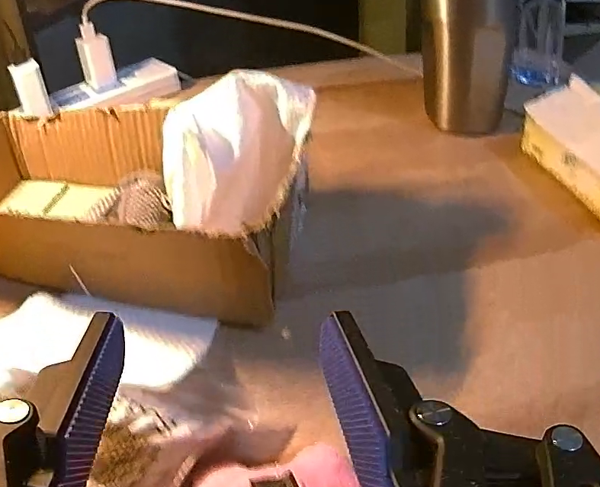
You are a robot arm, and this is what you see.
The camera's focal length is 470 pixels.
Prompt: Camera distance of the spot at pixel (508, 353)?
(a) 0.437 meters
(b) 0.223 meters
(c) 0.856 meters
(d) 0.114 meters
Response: (b)

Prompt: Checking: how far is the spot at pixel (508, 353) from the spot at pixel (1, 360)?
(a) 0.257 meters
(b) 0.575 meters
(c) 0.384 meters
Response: (a)

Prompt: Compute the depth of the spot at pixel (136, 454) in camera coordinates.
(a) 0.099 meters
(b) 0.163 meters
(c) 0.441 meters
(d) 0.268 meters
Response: (b)

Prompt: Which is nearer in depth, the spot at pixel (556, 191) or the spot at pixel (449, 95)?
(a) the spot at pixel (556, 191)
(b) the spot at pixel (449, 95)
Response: (a)

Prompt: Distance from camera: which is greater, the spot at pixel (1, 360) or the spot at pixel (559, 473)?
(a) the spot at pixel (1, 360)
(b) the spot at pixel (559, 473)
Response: (a)

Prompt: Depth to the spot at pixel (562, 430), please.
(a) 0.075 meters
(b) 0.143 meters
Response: (a)

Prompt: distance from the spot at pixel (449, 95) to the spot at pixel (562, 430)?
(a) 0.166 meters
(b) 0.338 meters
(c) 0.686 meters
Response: (b)

